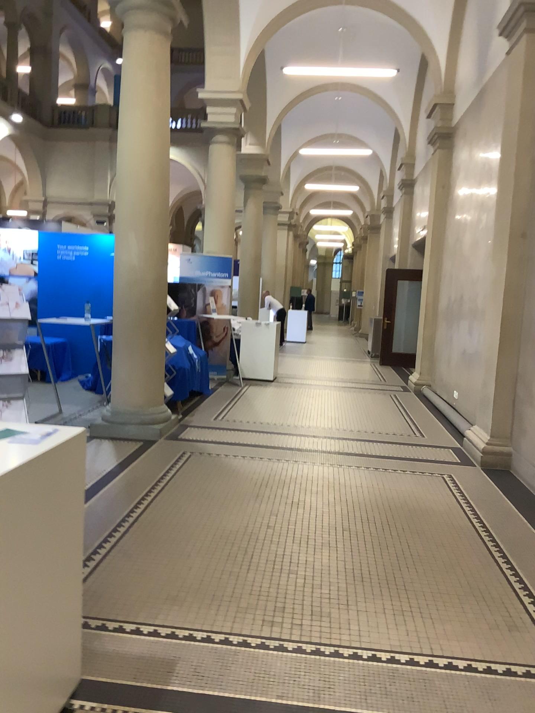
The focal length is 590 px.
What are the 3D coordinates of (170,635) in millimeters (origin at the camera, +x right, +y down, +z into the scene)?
(-417, 1240, 2574)

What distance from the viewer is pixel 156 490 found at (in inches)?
172

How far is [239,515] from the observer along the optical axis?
4.01 m

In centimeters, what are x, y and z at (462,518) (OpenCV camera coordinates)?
(135, 117, 409)

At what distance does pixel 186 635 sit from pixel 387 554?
1405 mm

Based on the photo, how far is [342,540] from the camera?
3674mm

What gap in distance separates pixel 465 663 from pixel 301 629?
2.32ft

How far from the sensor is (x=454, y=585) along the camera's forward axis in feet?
10.4

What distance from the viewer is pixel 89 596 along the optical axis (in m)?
2.82

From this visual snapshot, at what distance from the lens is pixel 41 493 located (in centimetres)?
183

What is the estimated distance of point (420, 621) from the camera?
110 inches

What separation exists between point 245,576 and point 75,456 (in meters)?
1.51

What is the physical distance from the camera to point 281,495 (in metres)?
4.41

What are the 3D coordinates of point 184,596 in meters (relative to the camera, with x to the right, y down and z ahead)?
(-0.40, 1.21, 2.91)

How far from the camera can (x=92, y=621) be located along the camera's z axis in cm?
262
